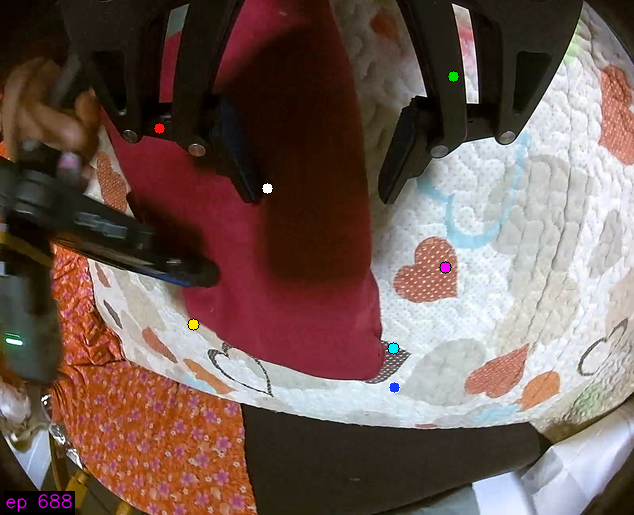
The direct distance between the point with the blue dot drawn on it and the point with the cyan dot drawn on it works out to 72mm.
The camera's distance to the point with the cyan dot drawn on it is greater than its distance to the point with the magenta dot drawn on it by 53mm.
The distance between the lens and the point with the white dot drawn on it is 116mm.
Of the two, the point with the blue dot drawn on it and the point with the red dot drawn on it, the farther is the point with the blue dot drawn on it.
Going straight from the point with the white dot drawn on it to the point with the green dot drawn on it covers 95mm.
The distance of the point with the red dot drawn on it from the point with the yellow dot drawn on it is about 298mm.
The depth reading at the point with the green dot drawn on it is 42mm.
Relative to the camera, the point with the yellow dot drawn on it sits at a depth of 297mm.
